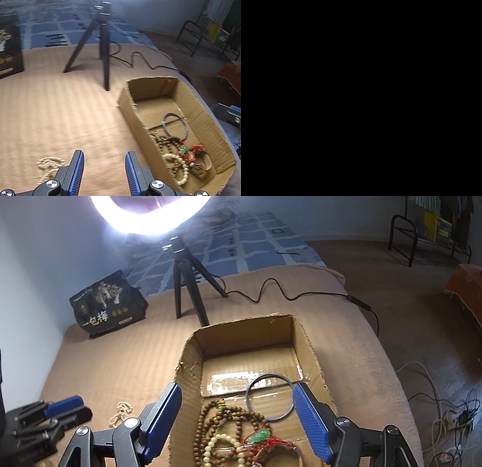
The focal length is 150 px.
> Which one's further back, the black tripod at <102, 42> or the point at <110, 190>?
the black tripod at <102, 42>
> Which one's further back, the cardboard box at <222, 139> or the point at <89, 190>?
the cardboard box at <222, 139>
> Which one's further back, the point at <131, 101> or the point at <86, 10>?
the point at <86, 10>
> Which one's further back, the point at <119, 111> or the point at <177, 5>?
the point at <177, 5>
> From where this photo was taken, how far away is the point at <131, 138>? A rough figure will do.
approximately 282 mm
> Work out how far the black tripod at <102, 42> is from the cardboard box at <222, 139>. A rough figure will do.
approximately 337 mm
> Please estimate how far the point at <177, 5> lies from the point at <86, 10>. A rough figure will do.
approximately 1396 mm
